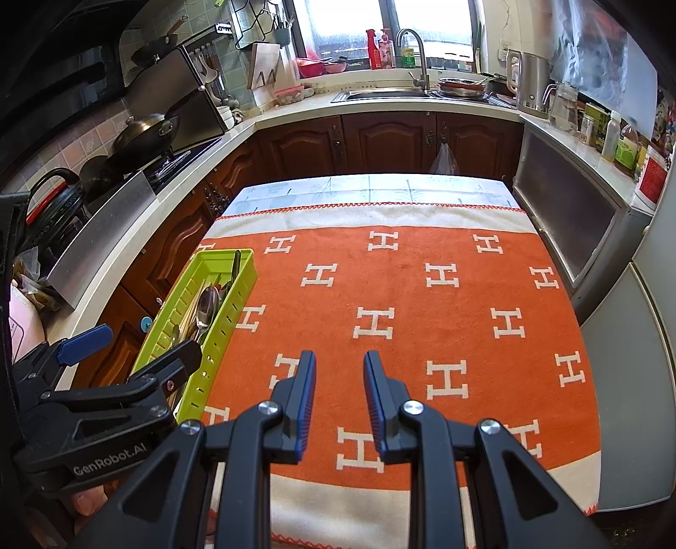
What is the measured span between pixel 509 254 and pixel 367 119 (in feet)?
2.51

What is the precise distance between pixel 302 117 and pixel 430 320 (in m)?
0.91

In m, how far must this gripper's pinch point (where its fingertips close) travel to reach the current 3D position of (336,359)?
0.16

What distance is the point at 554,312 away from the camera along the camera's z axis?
266 millimetres

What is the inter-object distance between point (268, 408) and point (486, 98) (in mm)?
1335

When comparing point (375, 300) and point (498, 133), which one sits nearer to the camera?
point (375, 300)

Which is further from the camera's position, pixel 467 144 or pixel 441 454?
pixel 467 144

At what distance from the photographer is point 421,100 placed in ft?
2.39

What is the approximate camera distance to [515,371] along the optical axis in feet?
0.77

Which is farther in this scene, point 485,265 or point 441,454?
point 485,265

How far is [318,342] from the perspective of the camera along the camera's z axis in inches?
11.93

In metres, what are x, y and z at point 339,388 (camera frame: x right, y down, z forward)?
(0.000, 0.104, 0.264)

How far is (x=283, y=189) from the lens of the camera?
1.874ft

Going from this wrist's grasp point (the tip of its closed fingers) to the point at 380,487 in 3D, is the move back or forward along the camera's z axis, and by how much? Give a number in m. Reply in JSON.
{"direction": "forward", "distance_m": 0.060}

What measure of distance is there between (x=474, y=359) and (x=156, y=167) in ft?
3.30

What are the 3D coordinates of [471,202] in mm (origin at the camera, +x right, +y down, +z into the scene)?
(267, -179, 448)

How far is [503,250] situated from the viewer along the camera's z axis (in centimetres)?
35.0

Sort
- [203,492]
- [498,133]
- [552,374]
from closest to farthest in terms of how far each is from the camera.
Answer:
[203,492], [552,374], [498,133]

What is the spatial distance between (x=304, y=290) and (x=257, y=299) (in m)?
0.07

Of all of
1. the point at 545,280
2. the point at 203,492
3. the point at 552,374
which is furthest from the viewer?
the point at 545,280

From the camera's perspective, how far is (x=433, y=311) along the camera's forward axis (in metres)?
0.31

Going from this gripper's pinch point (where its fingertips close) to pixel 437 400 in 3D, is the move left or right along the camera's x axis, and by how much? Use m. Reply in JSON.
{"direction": "right", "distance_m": 0.100}

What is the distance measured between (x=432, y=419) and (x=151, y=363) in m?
0.12

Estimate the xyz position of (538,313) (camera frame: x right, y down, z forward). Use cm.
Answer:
(27.0, 3.0, 27.2)

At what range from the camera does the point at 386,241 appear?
39.6 cm

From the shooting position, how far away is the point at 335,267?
1.237 feet

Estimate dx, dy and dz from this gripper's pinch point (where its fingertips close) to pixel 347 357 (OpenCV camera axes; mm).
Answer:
(9, 38, 156)
